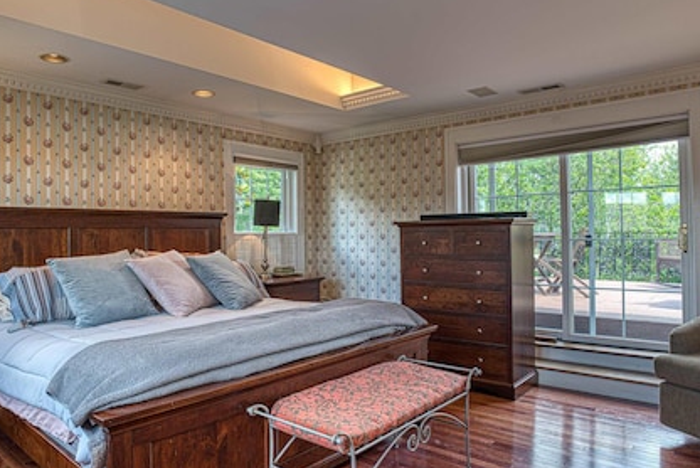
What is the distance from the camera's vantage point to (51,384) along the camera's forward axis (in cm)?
187

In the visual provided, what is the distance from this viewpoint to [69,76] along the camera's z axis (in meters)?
3.44

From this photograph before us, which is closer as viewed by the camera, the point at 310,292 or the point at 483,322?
the point at 483,322

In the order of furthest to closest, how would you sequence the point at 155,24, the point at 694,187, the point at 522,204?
the point at 522,204, the point at 694,187, the point at 155,24

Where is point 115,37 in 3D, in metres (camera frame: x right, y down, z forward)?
(-1.37, -1.14, 2.87)

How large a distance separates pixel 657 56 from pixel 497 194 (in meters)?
1.67

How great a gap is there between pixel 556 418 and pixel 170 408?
2.62 m

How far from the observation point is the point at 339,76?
4570 millimetres

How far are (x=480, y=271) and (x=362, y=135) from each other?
210 cm

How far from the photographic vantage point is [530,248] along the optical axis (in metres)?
4.21

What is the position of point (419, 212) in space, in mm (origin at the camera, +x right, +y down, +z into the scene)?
(664, -206, 4941)

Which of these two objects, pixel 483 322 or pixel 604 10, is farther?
pixel 483 322

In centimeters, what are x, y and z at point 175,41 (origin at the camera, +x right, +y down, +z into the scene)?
(-113, -125, 321)

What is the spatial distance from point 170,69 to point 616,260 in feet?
11.9

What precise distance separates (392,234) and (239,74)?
225 centimetres

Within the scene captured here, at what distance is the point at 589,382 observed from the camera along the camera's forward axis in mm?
3927

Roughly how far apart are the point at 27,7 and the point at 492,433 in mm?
3516

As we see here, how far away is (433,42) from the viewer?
10.00 feet

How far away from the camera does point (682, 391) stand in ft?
9.82

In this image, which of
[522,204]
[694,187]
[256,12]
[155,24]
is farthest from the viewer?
[522,204]

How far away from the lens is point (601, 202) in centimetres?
421

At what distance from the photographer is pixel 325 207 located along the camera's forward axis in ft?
18.5
